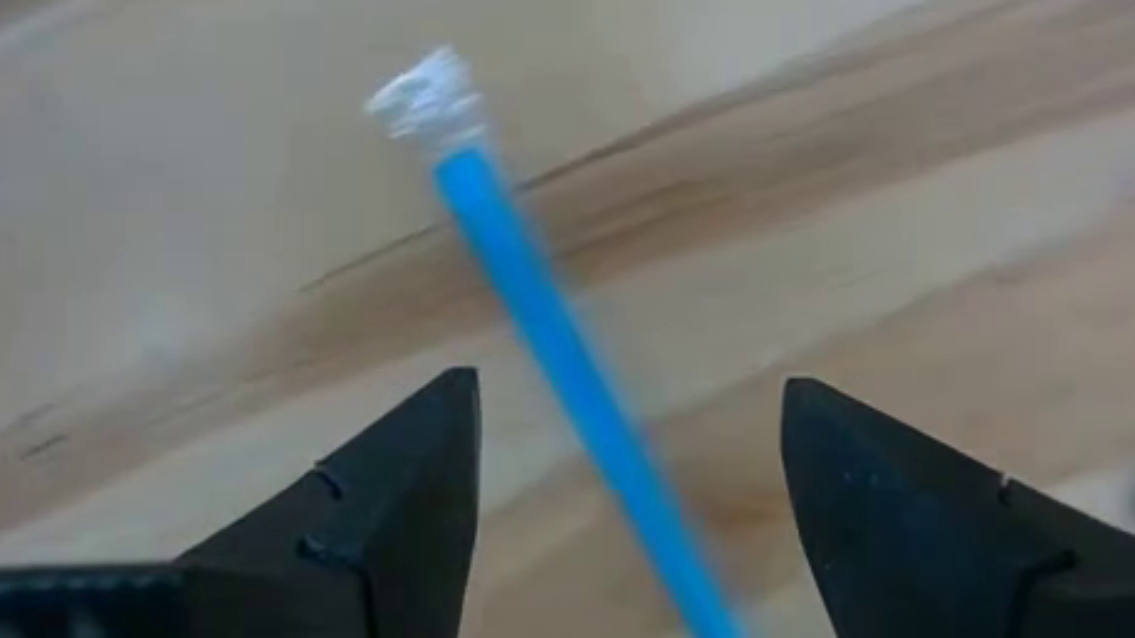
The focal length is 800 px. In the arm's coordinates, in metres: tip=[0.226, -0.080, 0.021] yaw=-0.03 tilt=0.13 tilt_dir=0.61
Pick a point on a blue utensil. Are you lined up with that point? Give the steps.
Blue utensil: at (562, 374)
Going straight down, the gripper lands at: (614, 342)
Offset right in the picture: about -0.009 m
Offset up in the picture: about -0.005 m
Picture right, in the arm's axes = (cos(yaw), sin(yaw)) = (cos(-0.03), sin(-0.03)) = (1.000, -0.030)
Picture up, in the arm's axes = (-sin(yaw), cos(yaw)) = (0.030, 1.000)
Move = offset right * picture right + offset up * picture up = -0.009 * (1.000, -0.030) + (-0.005) * (0.030, 1.000) = (-0.009, -0.005) m
Goal = tip + move = (0.226, -0.080) + (-0.009, -0.005) = (0.217, -0.085) m
Length of the move = sqrt((-0.009)^2 + (-0.005)^2) = 0.010 m
Lined up (within 0.02 m)? 0.010 < 0.02, so yes
